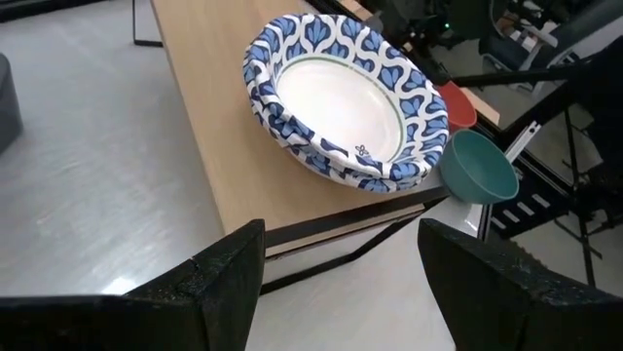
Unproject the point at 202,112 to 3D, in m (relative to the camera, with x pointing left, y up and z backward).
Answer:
(0.095, 0.056, -0.268)

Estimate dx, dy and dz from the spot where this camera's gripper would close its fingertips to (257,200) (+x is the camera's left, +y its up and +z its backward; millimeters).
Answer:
(54, 2, -133)

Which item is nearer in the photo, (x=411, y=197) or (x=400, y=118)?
(x=411, y=197)

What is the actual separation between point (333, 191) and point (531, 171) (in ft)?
2.266

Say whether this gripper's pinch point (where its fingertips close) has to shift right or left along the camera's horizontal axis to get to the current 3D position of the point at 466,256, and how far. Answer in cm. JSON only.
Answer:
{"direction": "right", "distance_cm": 2.8}

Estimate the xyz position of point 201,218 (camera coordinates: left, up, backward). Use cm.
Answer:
(13.5, -4.8, -37.6)

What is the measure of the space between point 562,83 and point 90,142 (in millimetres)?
850

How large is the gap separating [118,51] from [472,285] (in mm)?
539

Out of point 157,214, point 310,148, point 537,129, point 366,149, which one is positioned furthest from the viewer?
point 537,129

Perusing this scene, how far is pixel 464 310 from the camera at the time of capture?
80 mm

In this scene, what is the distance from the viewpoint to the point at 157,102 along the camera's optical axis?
1.428 feet

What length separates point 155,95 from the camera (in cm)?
44.0

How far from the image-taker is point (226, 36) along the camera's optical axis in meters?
0.342

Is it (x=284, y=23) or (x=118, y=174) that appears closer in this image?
(x=284, y=23)

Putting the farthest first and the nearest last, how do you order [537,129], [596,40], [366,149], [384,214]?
[596,40] → [537,129] → [366,149] → [384,214]

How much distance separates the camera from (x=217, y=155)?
0.813ft

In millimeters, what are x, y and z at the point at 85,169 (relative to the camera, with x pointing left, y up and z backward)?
(256, 11, -349)

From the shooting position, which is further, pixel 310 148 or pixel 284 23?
pixel 284 23

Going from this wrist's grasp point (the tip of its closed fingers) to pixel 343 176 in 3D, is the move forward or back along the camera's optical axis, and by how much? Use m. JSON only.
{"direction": "forward", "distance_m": 0.110}

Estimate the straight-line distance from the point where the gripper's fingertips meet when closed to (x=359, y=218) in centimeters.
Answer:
12.1

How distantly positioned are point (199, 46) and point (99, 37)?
247mm

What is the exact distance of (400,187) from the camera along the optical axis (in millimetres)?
246

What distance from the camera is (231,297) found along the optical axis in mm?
73

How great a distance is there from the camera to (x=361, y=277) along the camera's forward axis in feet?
1.404

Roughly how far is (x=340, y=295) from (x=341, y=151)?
0.259m

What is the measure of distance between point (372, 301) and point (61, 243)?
356 mm

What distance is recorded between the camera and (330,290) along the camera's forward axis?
15.73 inches
